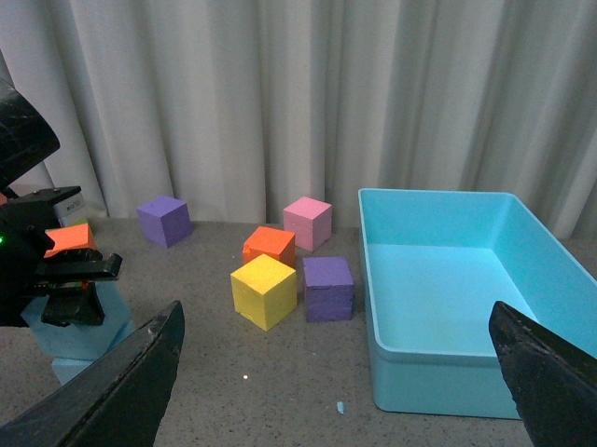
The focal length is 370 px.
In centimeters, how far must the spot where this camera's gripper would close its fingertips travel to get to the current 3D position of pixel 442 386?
28.7

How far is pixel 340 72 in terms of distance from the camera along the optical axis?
60.2 cm

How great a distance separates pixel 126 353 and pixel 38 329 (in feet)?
0.986

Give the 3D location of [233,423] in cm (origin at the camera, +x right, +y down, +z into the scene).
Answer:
(-6.3, 19.0, 35.9)

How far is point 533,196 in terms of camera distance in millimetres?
658

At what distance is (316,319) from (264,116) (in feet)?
1.169

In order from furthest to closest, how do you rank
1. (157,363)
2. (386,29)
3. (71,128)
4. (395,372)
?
(71,128) → (386,29) → (395,372) → (157,363)

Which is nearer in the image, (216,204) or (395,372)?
(395,372)

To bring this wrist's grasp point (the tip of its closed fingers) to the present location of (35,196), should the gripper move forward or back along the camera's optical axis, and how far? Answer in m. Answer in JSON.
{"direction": "forward", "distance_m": 0.173}

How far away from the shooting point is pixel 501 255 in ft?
1.906

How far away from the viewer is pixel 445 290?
526mm

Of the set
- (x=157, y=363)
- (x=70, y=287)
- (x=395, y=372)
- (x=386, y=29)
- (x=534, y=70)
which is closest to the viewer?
(x=157, y=363)

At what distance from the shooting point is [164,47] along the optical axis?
578mm

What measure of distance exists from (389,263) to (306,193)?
0.190 meters

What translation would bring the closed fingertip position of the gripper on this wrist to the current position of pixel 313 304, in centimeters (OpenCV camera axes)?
(1.1, 7.1, 35.6)

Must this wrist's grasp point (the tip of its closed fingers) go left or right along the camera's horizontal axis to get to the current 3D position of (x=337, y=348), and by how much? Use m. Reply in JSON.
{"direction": "right", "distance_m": 0.037}

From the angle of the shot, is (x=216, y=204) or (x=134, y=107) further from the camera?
(x=216, y=204)

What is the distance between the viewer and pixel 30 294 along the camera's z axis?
0.898ft

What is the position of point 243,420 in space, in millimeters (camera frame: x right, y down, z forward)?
(-54, 189, 362)

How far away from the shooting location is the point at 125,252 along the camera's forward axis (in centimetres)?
62.1

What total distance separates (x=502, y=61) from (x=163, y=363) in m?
0.664

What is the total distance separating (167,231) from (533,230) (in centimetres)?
55.2

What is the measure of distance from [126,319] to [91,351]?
4.5cm

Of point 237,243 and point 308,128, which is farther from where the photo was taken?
point 237,243

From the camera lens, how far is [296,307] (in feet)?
1.633

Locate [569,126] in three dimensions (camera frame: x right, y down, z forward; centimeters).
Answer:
(44.5, -16.8, 60.5)

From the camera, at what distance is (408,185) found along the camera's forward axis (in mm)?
707
